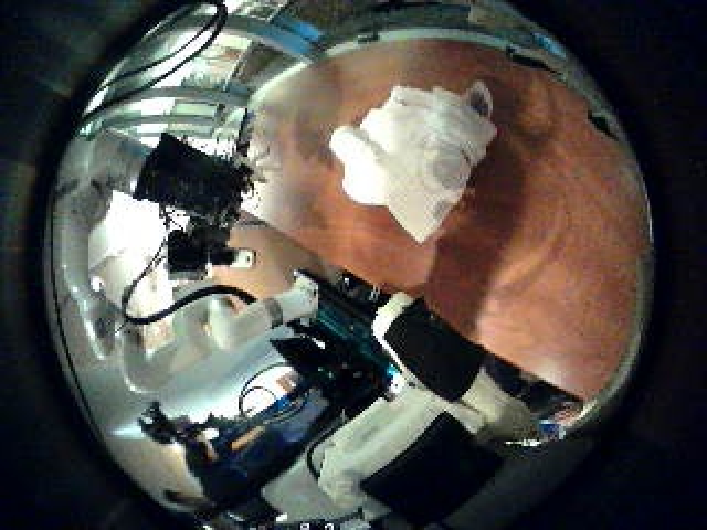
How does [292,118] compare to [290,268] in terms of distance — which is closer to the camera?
[292,118]

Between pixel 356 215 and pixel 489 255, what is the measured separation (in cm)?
25.6

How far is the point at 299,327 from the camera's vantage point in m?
0.569

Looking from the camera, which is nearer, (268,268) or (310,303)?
(310,303)

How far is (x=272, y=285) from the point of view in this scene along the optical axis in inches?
87.56

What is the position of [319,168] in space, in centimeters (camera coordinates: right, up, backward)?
(-7.1, 23.1, -38.2)

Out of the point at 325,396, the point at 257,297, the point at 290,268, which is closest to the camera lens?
the point at 325,396

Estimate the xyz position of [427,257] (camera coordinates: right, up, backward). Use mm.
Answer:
(138, 6, -271)

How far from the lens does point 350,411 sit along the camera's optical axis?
34.2 centimetres

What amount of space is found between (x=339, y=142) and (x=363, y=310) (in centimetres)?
41.0

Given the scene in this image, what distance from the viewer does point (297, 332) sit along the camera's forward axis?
566mm

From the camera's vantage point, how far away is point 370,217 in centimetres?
32.5

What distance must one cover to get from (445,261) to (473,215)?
89 mm

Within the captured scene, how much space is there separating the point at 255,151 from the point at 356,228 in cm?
62.9

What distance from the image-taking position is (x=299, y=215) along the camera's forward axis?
0.455 meters

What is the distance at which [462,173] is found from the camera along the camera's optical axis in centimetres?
17.2

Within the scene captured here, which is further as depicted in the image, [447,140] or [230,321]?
[230,321]

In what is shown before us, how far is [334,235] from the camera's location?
0.388 m

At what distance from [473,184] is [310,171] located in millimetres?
374

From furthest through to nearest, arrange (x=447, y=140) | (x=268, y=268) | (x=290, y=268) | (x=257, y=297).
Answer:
(x=257, y=297) > (x=268, y=268) > (x=290, y=268) > (x=447, y=140)

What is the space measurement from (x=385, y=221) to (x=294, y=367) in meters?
0.452

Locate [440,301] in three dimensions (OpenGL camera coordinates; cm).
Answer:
(16.5, -7.2, -26.7)

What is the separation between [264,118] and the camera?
0.514 meters
